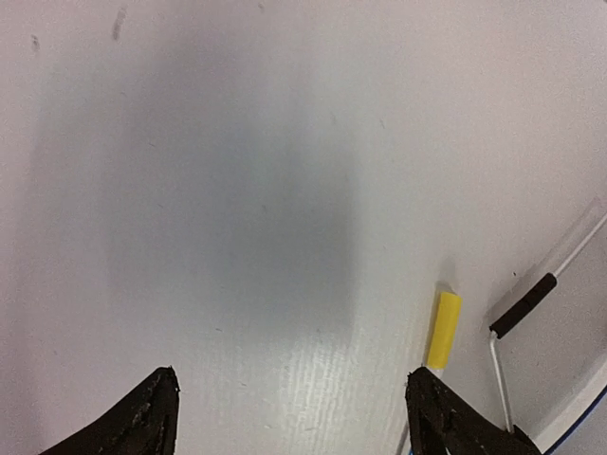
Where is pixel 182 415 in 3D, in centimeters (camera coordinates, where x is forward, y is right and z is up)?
(14.7, -6.2, -10.6)

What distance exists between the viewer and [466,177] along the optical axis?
16.2 centimetres

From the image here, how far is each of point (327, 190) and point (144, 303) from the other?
0.108m

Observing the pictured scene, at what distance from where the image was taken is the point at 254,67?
0.499 feet

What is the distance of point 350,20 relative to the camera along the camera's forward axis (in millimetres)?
157

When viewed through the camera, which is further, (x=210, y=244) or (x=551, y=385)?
(x=551, y=385)

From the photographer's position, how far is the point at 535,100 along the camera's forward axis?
168 millimetres

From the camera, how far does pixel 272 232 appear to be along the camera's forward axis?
6.00 inches

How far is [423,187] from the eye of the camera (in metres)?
0.159

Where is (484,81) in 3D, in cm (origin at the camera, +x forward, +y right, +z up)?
(16.4, 11.7, 8.7)

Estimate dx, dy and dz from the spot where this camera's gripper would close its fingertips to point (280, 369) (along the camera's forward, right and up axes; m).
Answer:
(0.059, -0.008, -0.023)

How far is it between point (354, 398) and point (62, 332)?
0.167 m

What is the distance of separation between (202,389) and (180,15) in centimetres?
20.4

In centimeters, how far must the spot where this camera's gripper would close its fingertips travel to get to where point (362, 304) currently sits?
7.1

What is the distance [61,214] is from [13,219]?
0.039 m

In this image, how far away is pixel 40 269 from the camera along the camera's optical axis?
0.463ft

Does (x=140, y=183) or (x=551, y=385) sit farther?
(x=551, y=385)

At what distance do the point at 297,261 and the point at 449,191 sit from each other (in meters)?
0.089

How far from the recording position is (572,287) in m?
0.171

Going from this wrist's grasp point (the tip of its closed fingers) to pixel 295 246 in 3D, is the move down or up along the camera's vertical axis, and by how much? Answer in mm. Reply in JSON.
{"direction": "up", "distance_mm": 40}

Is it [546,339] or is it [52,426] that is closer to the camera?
[52,426]

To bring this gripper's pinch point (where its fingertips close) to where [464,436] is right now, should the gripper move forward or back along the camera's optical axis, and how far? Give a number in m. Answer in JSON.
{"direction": "back", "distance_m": 0.038}

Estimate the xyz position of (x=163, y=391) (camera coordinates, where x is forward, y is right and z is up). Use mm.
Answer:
(83, -40, -51)

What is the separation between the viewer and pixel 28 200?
14.1 centimetres

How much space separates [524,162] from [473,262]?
0.245 feet
